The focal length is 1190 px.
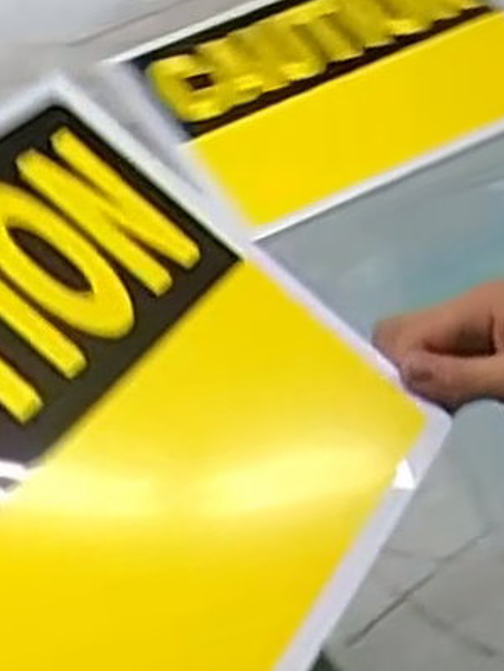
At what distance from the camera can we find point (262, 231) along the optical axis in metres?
0.939

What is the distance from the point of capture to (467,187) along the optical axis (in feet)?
3.148

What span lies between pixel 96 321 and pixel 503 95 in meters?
0.628

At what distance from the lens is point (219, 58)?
3.498 ft

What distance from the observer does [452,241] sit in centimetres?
92.9

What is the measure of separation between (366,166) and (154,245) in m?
0.471

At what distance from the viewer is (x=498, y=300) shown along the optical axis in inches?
22.60

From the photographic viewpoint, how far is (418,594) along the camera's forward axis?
2.470 ft

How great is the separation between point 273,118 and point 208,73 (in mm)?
83

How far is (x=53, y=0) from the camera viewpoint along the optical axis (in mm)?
1245

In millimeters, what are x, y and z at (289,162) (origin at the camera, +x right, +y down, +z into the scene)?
(29, -140, 976)

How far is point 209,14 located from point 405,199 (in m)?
0.278

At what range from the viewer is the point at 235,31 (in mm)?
1088

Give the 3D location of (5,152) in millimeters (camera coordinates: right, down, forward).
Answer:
(-107, -79, 516)

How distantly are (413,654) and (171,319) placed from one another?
1.102 feet

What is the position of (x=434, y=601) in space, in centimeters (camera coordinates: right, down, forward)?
(11.5, 16.8, 75.1)

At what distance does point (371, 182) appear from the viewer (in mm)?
961
